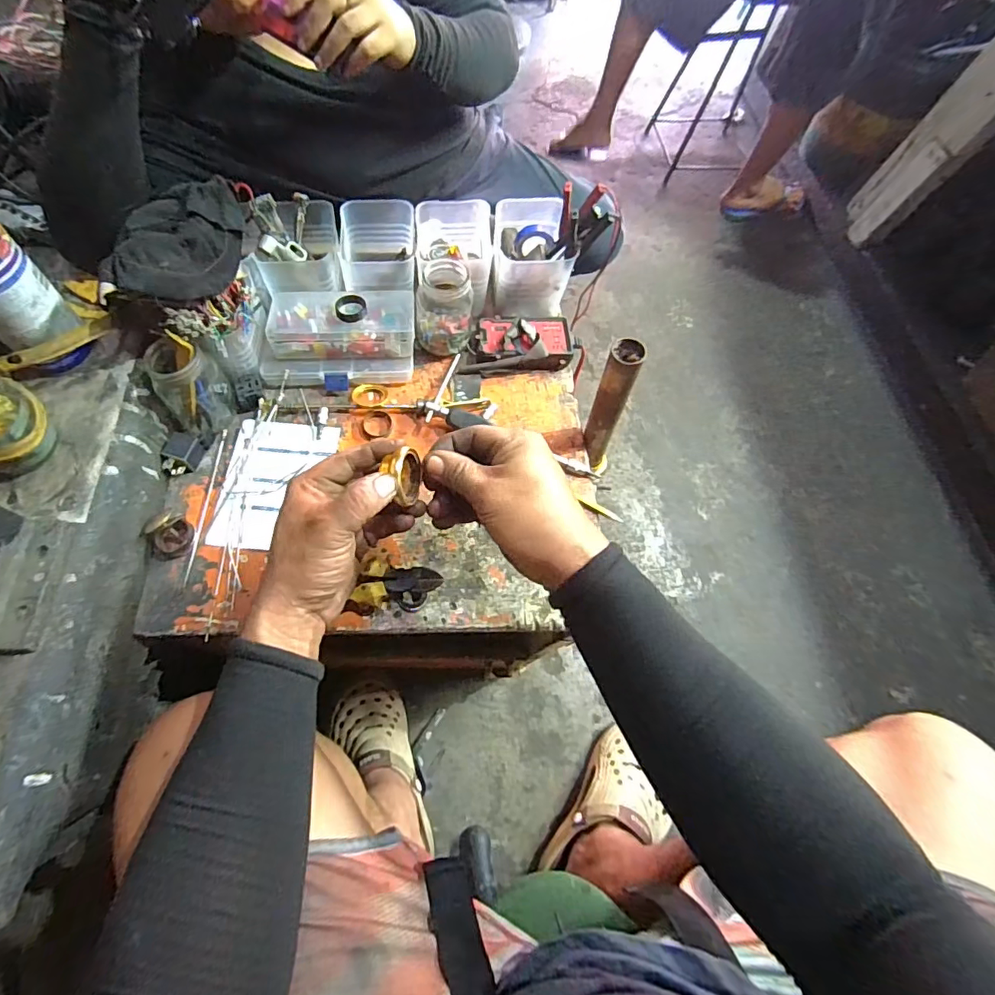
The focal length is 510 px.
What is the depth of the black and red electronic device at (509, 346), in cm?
59.8
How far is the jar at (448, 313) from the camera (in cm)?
58.2
